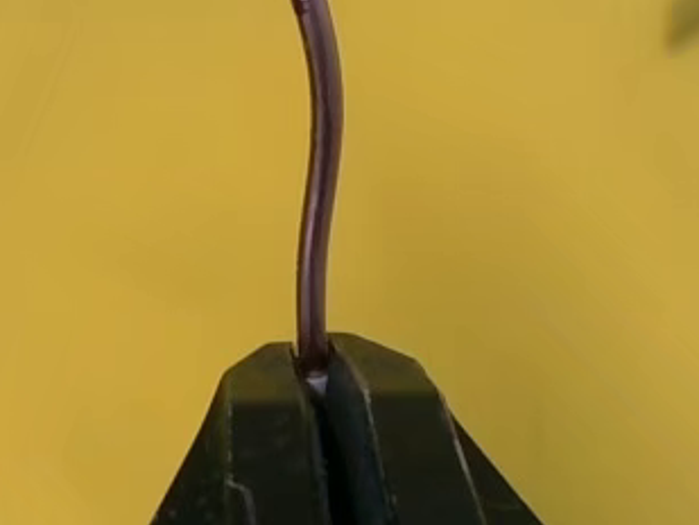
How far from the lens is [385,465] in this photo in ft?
0.235

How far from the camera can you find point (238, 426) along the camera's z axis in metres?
0.075

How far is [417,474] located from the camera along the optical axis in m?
0.071

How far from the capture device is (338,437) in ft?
0.267

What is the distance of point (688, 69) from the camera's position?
19.8cm

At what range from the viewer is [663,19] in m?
0.199

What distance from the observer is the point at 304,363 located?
0.304 ft

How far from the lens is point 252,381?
8.3 cm
